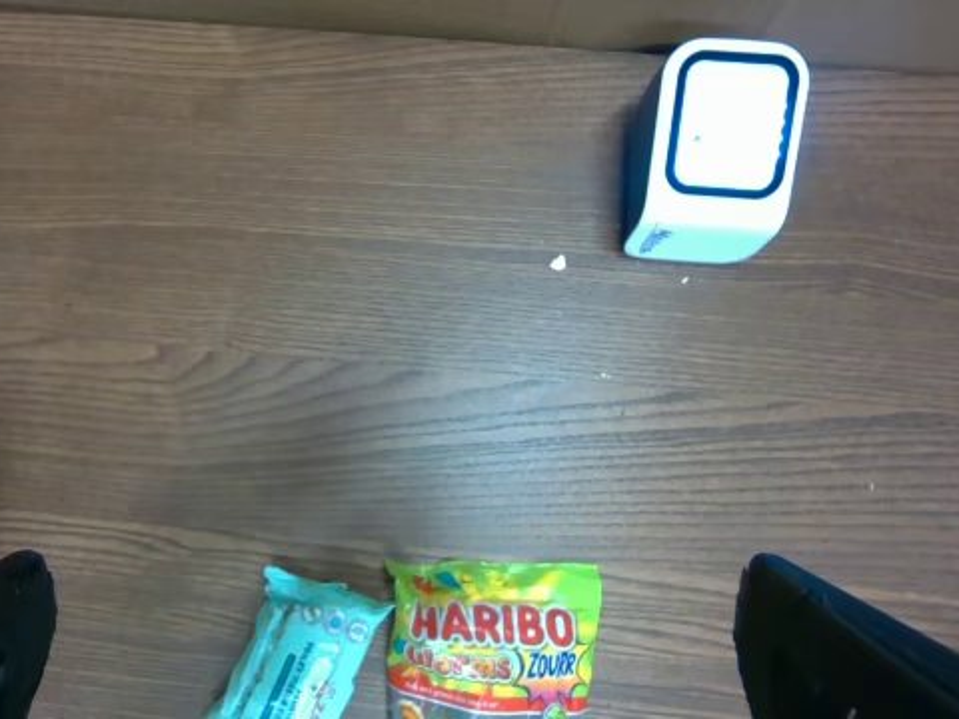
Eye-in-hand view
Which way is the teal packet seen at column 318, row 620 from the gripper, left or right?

left

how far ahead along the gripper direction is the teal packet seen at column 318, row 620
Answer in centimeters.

~21.4 cm

